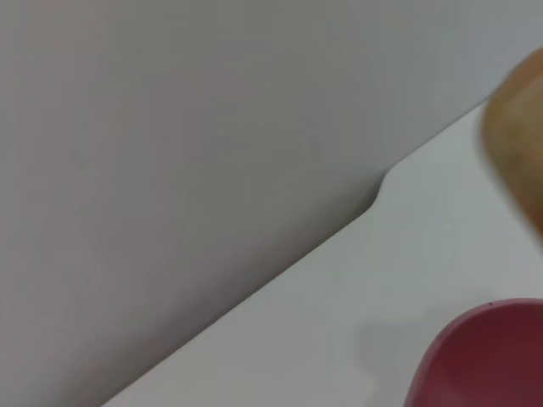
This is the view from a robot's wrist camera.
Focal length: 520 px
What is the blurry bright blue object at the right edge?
The blurry object there is tan, not blue.

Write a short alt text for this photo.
A tilted close-up of a white surface against a plain grey wall, with a round-rimmed container and a blurry tan object partly in view at the right.

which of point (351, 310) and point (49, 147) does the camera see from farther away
point (351, 310)

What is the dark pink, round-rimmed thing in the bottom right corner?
It looks like a bowl or cup, only partly in view.

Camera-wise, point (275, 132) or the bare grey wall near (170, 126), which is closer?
the bare grey wall near (170, 126)

